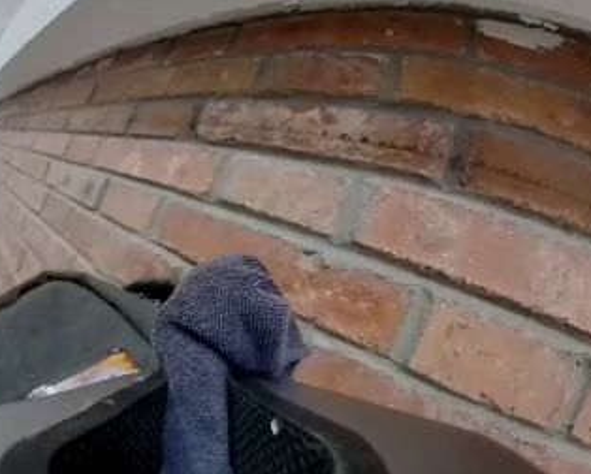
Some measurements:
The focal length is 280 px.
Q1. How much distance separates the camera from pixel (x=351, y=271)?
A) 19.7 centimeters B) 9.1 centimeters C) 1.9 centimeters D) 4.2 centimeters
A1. A

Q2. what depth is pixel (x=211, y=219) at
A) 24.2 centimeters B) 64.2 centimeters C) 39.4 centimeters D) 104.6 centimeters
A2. A

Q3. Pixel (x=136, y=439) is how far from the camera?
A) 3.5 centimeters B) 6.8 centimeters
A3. B

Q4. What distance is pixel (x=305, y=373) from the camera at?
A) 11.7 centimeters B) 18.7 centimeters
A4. B

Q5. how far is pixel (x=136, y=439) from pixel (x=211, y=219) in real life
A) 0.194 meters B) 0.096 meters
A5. A

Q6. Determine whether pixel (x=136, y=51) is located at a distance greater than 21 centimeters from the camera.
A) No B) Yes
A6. B

